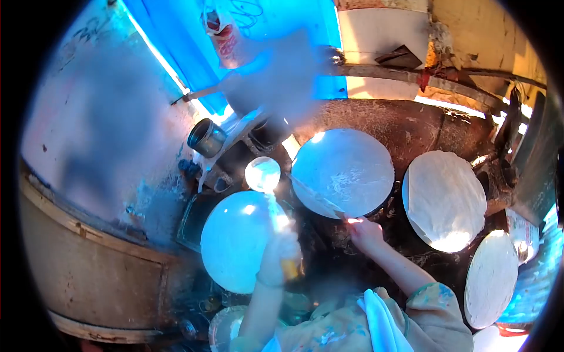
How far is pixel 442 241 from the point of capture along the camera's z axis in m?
0.402

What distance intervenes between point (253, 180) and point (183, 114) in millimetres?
802

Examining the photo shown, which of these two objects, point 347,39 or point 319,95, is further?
point 319,95

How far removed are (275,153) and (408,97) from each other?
0.677m

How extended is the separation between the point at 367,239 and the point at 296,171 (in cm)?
34.6

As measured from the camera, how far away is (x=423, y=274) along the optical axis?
291mm

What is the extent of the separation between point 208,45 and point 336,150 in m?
0.723

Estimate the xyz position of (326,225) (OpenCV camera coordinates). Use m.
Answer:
(0.176, 0.210, 0.965)

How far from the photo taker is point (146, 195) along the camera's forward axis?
72.2cm

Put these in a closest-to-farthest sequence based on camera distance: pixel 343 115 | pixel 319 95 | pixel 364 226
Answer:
pixel 364 226, pixel 319 95, pixel 343 115

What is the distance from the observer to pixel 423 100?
1.823ft

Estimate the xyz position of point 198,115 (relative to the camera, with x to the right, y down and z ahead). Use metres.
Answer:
(-0.633, -0.472, 0.999)

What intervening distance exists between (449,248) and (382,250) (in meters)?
0.279

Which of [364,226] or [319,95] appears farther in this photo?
[319,95]

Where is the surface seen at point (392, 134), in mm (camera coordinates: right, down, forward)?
(506, -272, 808)

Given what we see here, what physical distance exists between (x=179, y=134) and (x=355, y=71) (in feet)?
3.212

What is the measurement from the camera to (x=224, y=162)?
0.724 m

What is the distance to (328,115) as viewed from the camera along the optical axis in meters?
0.835

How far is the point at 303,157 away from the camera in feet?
2.201

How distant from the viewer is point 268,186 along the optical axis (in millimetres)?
488

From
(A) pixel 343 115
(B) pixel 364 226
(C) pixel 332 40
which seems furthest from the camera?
(A) pixel 343 115

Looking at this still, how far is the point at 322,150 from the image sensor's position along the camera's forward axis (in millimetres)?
664
